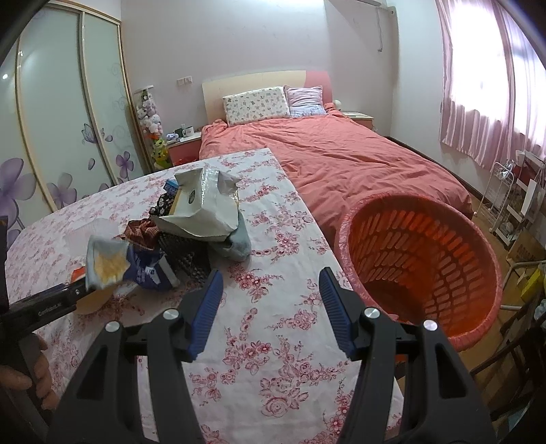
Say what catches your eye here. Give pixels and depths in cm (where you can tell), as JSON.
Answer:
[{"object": "orange slotted basket", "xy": [423, 266], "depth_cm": 35.5}, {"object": "grey-white pouch", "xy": [201, 205], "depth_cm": 21.8}, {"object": "white wire rack", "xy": [493, 190]}, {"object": "coral cover", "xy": [341, 164], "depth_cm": 102.5}]

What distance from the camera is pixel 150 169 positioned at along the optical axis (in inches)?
90.05

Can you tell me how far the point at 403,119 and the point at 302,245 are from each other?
322.3 centimetres

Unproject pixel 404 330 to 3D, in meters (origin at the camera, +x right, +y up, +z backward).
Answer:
(0.055, -0.044, -0.066)

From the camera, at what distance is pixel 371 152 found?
117.3cm

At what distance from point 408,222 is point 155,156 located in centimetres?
252.0

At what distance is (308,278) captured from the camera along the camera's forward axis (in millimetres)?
209

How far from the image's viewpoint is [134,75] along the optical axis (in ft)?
5.242

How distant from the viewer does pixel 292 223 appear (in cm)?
28.3

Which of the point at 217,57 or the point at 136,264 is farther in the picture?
the point at 217,57

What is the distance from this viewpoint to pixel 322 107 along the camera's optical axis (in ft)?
6.964

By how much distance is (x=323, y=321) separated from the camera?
0.558 ft

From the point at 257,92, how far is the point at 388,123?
6.817 feet

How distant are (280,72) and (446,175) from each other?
2029mm

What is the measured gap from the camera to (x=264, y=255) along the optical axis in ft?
0.793

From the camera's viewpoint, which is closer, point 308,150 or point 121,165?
point 308,150

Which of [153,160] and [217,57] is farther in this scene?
[153,160]

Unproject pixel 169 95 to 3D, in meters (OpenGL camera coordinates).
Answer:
(-1.184, 1.491, -1.890)
